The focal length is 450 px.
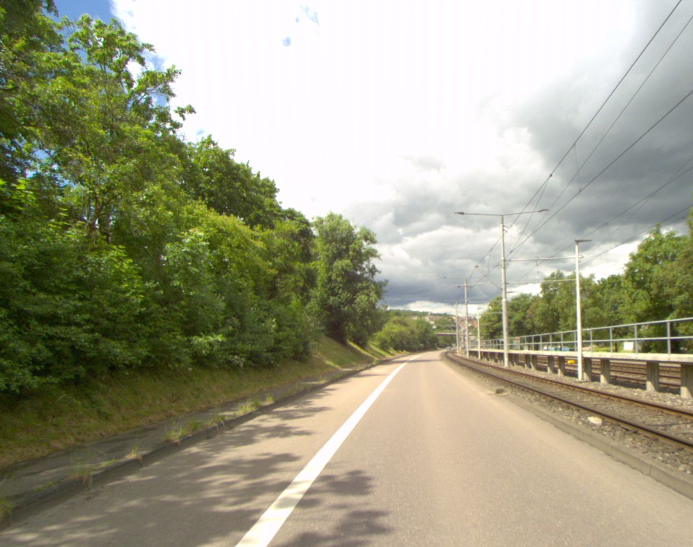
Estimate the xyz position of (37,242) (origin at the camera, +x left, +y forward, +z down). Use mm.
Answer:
(5370, 9092, -445)

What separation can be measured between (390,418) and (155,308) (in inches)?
274

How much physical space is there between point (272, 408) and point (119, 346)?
3.78 metres

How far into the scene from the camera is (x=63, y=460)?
271 inches

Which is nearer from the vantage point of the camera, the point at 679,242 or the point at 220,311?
the point at 220,311

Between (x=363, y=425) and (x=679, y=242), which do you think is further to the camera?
(x=679, y=242)

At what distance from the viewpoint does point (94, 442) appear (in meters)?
7.79

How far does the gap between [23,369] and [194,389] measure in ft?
17.8

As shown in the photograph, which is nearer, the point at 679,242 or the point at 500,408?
the point at 500,408

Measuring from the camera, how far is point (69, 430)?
7.83 meters

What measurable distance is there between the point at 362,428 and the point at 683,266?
25782 millimetres

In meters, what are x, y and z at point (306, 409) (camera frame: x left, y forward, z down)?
(1.03, 12.31, 3.77)

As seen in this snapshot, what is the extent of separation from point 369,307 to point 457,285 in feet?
49.0

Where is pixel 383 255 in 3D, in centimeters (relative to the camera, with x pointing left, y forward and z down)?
(-461, 5273, -193)

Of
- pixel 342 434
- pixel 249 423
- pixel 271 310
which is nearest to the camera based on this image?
pixel 342 434

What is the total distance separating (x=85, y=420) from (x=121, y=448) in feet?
4.16

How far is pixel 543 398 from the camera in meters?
12.1

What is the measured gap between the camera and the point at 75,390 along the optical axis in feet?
30.3

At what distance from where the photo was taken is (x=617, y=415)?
9.00 metres

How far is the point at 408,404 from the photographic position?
12.5 meters

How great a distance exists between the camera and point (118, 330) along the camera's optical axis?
1029 cm

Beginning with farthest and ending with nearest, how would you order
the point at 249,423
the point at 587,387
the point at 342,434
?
1. the point at 587,387
2. the point at 249,423
3. the point at 342,434

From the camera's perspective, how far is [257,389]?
615 inches
